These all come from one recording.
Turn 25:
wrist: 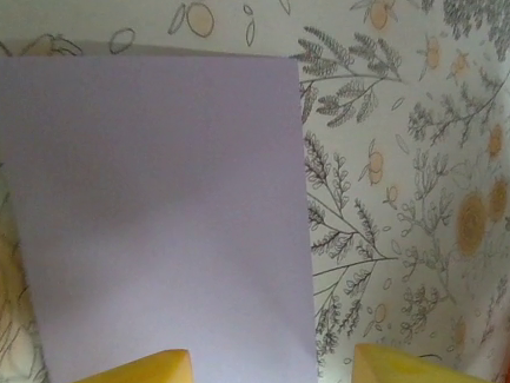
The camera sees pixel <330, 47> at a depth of 170 mm.
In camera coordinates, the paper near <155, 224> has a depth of 127 mm.
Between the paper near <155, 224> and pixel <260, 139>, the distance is 46 mm.
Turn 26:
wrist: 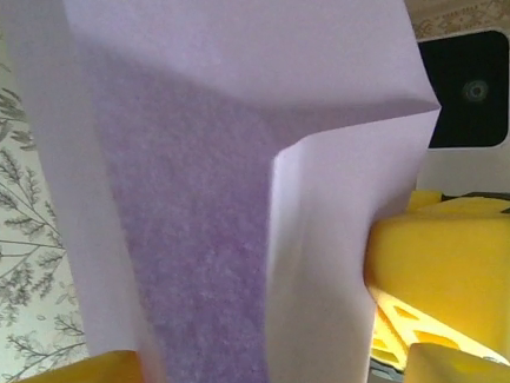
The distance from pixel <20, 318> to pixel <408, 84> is 239 mm.
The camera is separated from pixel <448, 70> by 172 mm.
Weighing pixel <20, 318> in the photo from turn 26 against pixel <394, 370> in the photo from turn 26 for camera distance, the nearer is pixel <394, 370> in the photo from turn 26.
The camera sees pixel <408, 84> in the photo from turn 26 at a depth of 123 mm.
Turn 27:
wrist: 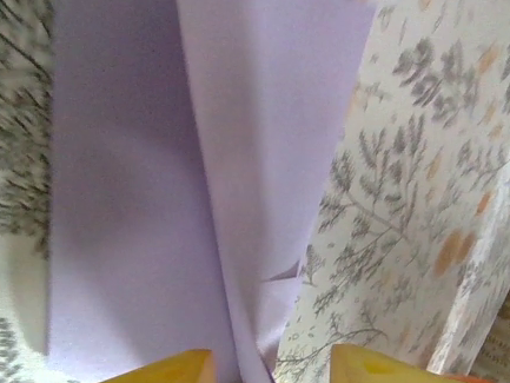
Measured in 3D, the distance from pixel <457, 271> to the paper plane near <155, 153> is 328 mm.
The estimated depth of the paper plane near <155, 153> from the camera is 114 mm.
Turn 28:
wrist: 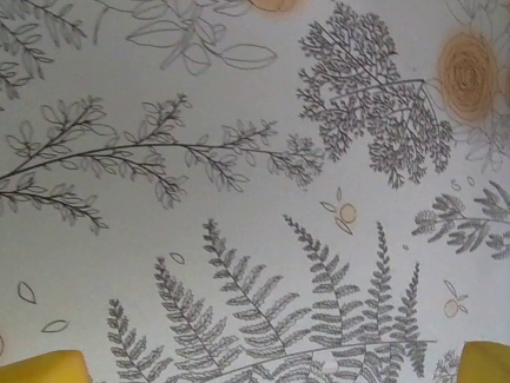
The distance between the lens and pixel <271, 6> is 159 mm.
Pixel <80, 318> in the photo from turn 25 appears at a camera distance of 115 mm.
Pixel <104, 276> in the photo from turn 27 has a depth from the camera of 117 mm.
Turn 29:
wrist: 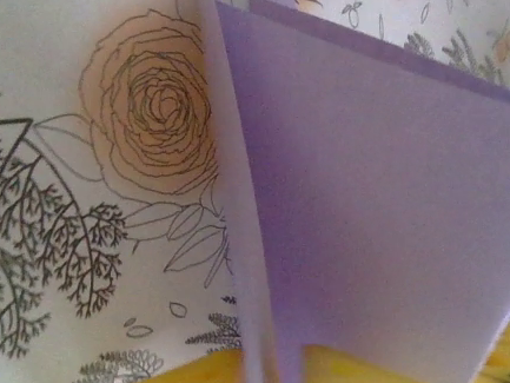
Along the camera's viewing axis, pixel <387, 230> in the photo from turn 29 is 97 mm out.
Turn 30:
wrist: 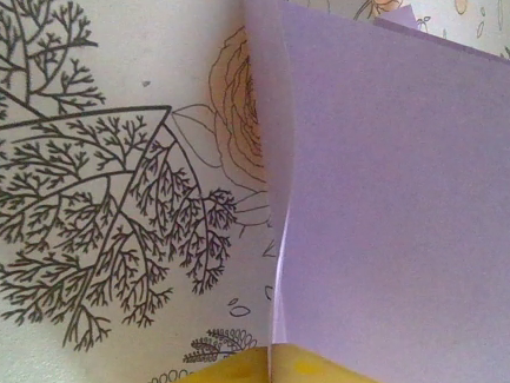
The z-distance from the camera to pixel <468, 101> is 99 mm.
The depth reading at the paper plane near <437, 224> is 103 mm.
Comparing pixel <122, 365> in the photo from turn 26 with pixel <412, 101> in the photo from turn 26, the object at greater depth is pixel <412, 101> in the photo from turn 26.
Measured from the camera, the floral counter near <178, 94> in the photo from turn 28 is 144 mm away.
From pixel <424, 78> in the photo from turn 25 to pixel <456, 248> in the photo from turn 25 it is 100 mm.
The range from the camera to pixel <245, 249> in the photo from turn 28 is 155 mm.
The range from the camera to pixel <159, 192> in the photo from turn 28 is 141 mm.
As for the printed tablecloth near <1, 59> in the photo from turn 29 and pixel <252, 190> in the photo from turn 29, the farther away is pixel <252, 190> in the photo from turn 29.
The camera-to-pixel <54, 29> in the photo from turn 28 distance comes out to 128 mm.
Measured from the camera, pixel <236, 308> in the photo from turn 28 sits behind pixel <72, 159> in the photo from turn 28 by 23 mm.
